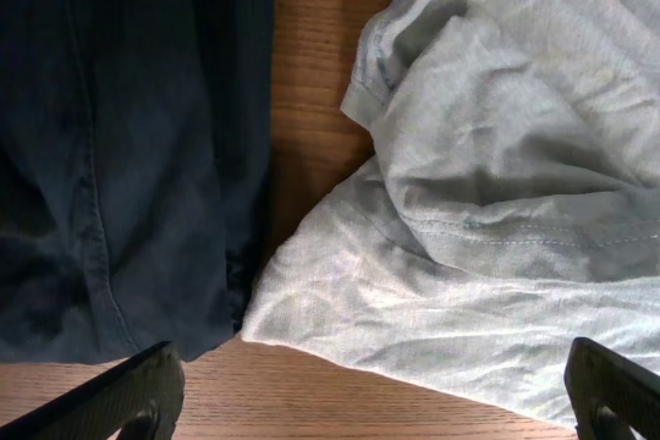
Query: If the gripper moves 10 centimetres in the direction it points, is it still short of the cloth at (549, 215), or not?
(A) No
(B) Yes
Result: A
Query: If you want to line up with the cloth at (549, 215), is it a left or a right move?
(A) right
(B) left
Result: A
